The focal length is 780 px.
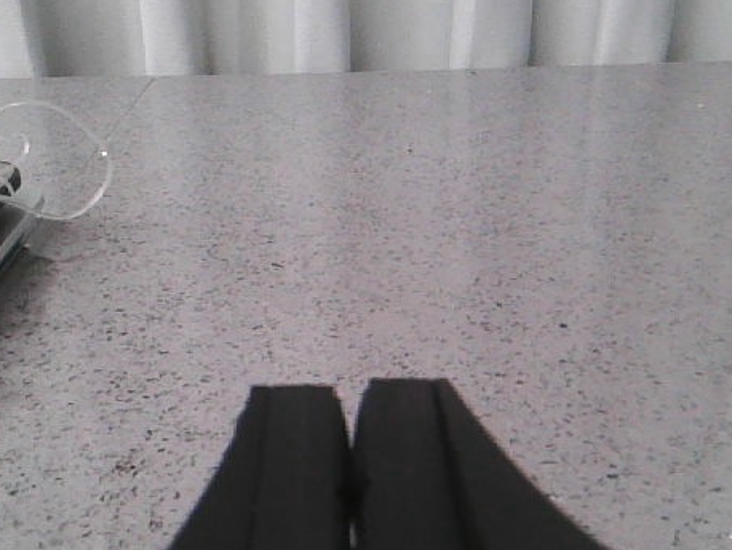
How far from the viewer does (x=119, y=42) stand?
668 mm

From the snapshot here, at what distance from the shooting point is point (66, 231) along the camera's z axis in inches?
15.34

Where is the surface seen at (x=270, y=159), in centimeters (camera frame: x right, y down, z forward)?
(-5.9, -7.1, 48.0)

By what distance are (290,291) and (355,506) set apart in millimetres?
249

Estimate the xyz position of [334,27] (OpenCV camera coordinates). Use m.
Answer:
(-0.027, -0.211, 0.662)

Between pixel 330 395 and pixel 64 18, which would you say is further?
pixel 64 18

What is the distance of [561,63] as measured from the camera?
694 mm

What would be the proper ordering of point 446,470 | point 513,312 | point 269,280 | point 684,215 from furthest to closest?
point 684,215 > point 269,280 > point 513,312 > point 446,470

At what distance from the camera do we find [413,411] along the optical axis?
10.0 centimetres

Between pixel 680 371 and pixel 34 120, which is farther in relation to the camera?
pixel 34 120

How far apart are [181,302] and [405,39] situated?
0.438m

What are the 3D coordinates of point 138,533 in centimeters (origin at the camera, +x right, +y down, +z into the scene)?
(-6.2, 7.0, 21.8)

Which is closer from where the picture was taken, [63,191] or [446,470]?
[446,470]

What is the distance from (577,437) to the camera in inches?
9.97

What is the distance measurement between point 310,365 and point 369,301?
5.1 cm

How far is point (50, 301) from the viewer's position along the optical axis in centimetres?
32.7

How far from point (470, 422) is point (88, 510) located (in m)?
0.165

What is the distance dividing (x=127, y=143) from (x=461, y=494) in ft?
1.549

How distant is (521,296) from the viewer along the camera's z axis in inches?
13.03

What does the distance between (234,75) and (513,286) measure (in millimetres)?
417

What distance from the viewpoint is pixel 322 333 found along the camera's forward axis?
1.004 ft

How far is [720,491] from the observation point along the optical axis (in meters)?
0.234

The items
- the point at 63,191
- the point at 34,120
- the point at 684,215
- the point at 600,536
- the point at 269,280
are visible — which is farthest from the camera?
the point at 34,120
